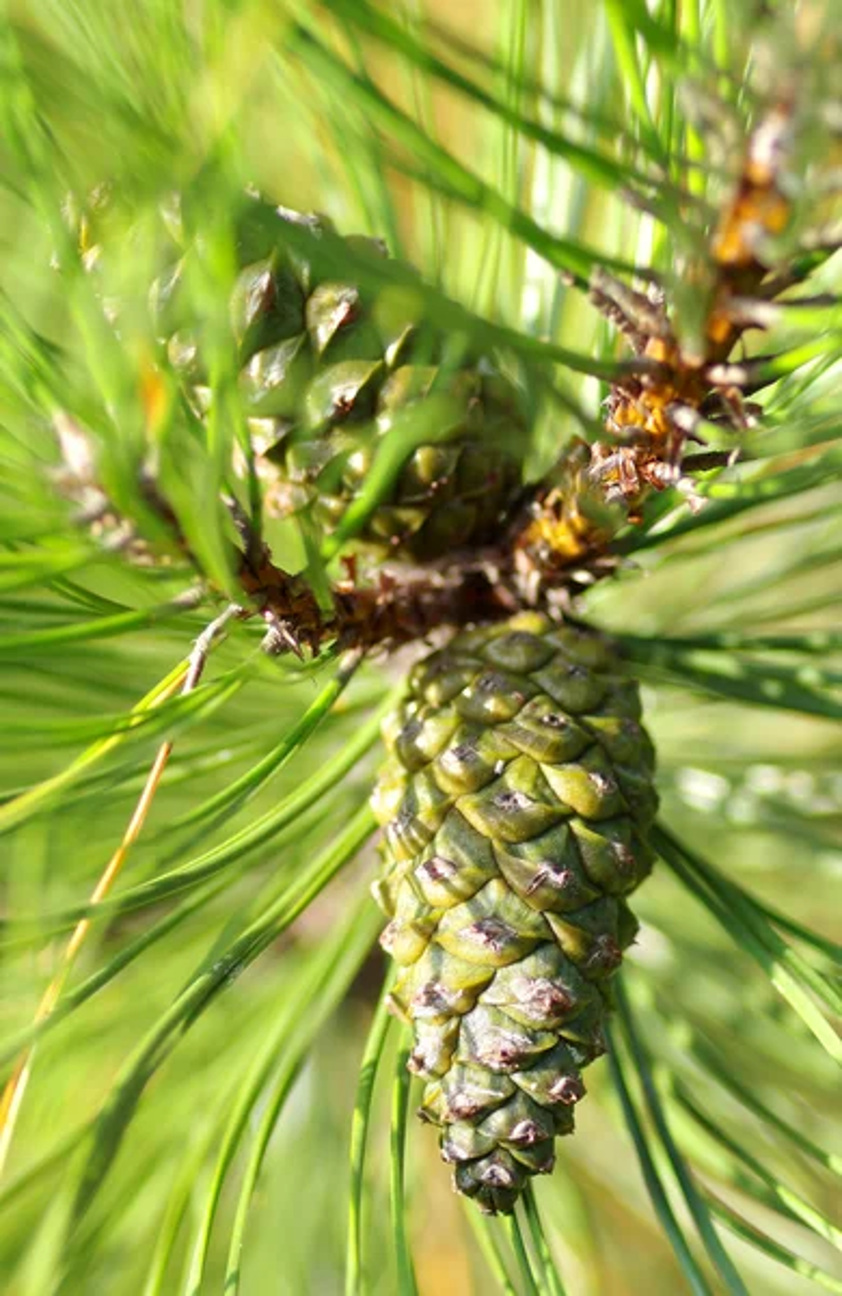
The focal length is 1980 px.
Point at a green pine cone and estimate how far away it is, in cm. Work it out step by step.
Position in the image: (512, 882)
Edge pixels: (491, 1210), (530, 614)
Span in the image = √((530 - 491)² + (1210 - 614)²) = 597 px
True span ≈ 5.3 cm
Depth = focal length × true span / span in the image = 1980 × 5.3 / 597 = 17.6 cm
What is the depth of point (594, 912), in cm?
17.6
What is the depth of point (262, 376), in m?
0.17
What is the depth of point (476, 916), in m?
0.17
